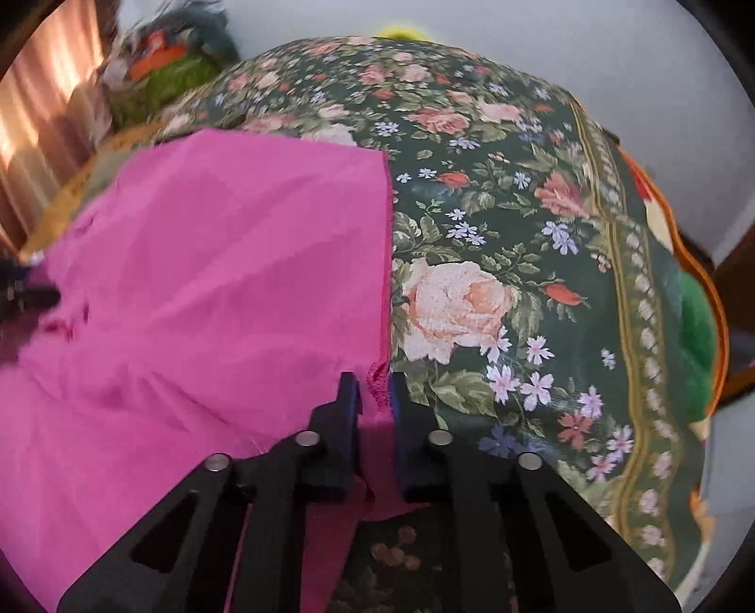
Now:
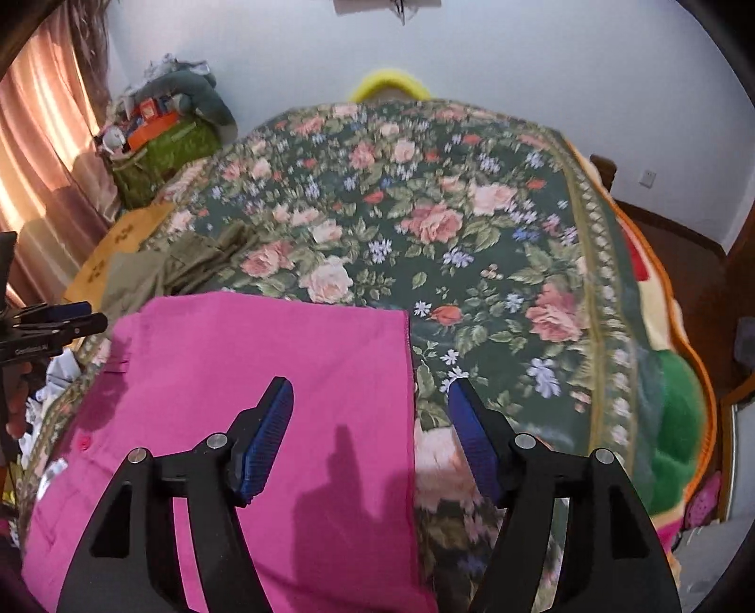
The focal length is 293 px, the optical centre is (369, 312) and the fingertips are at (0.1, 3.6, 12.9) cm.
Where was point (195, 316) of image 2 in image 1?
[171, 157]
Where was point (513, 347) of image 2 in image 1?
[524, 212]
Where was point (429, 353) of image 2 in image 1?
[433, 209]
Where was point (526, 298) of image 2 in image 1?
[534, 179]
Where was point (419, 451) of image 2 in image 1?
[424, 283]
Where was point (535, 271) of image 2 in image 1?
[542, 164]
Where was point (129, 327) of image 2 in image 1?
[103, 194]
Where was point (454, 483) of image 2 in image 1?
[471, 322]
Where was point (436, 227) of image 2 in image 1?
[443, 123]
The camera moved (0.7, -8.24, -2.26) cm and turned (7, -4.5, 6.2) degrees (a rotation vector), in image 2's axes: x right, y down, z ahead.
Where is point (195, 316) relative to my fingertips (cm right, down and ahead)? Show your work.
Same point in image 1: (171, 157)
Lens distortion: too large to triangulate
Depth: about 20.5 cm
Right of the camera: about -14.0 cm
Down from the camera: about 0.3 cm
From the fingertips = (right, down, depth) - fingertips = (-14.0, 0.3, 20.5) - (0.1, 3.6, 12.9) = (-14.1, -3.3, 7.6) cm
Is that point where the fingertips would close? no
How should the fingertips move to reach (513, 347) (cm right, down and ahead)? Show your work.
Same point in image 1: (524, 212)
Lens distortion: too large to triangulate
Depth: about 18.8 cm
Right of the camera: about 10.2 cm
Down from the camera: about 2.5 cm
From the fingertips = (right, down, depth) - fingertips = (10.2, 2.5, 18.8) - (0.1, 3.6, 12.9) = (10.1, -1.1, 5.9) cm
Is that point where the fingertips would close? no
